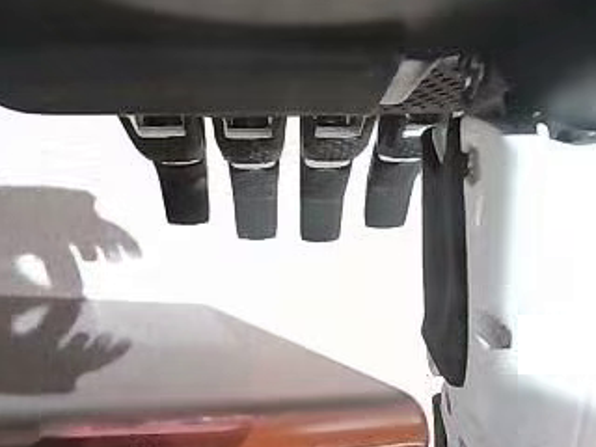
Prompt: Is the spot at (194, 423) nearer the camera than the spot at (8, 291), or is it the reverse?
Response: The spot at (194, 423) is closer.

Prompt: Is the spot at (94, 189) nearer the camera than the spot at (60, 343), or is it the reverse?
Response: The spot at (60, 343) is closer.

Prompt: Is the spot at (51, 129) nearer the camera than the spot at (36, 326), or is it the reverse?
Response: The spot at (36, 326) is closer.

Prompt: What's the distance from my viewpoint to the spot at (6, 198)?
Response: The camera is 59.1 centimetres from the spot at (6, 198).

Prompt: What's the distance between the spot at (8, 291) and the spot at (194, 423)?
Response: Approximately 37.9 centimetres.

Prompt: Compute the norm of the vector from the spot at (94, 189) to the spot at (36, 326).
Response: My estimate is 22.0 centimetres.

